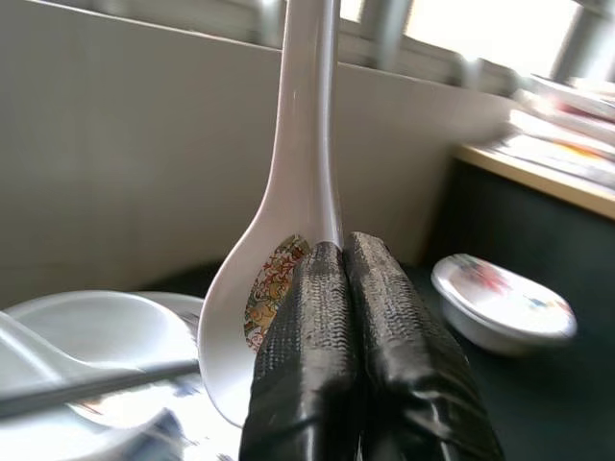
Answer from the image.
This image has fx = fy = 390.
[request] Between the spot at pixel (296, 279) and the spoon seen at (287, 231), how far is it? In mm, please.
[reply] Around 50 millimeters.
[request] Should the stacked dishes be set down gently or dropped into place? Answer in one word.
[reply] Gently
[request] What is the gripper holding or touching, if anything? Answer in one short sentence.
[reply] The gripper's black fingers are at a white spoon with a patterned decoration.
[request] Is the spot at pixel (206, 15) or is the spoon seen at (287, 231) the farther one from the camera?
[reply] The spot at pixel (206, 15).
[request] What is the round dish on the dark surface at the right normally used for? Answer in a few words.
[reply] Holding or serving food
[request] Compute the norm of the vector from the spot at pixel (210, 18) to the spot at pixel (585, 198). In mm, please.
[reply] Around 526 millimeters.
